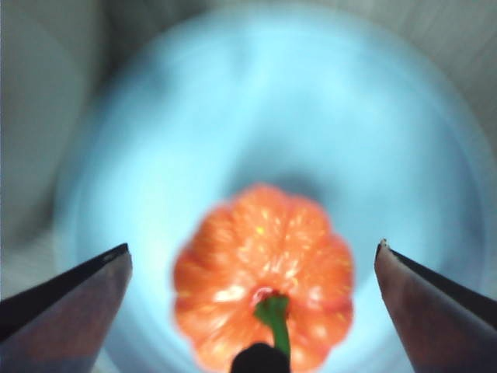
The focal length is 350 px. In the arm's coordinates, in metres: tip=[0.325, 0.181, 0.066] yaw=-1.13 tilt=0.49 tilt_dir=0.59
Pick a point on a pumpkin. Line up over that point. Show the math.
Pumpkin: pixel (263, 277)
Where the gripper would land: (254, 253)
Gap right in the picture ≈ 0.003 m
Gap up in the picture ≈ -0.009 m
Picture right, in the arm's axes = (cos(yaw), sin(yaw)) = (cos(-1.13), sin(-1.13)) = (0.427, -0.904)
Picture up, in the arm's axes = (-sin(yaw), cos(yaw)) = (0.904, 0.427)
Move = gap right × picture right + gap up × picture up = 0.003 × (0.427, -0.904) + (-0.009) × (0.904, 0.427) = (-0.007, -0.007) m
Target = tip + move = (0.325, 0.181) + (-0.007, -0.007) = (0.318, 0.174) m
Distance to move = √((-0.007)² + (-0.007)²) = 0.010 m
Lined up already (within 0.02 m)? 0.010 < 0.02, so yes
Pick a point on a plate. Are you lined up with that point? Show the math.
Plate: pixel (311, 139)
Where the gripper would land: (254, 253)
Gap right in the picture ≈ 0.026 m
Gap up in the picture ≈ 0.057 m
Picture right, in the arm's axes = (cos(yaw), sin(yaw)) = (cos(-1.13), sin(-1.13)) = (0.427, -0.904)
Picture up, in the arm's axes = (-sin(yaw), cos(yaw)) = (0.904, 0.427)
Move = gap right × picture right + gap up × picture up = 0.026 × (0.427, -0.904) + 0.057 × (0.904, 0.427) = (0.063, 0.001) m
Target = tip + move = (0.325, 0.181) + (0.063, 0.001) = (0.388, 0.182) m
Distance to move = √(0.063² + 0.001²) = 0.063 m
Lined up (within 0.02 m)? 0.063 ≥ 0.02, so no
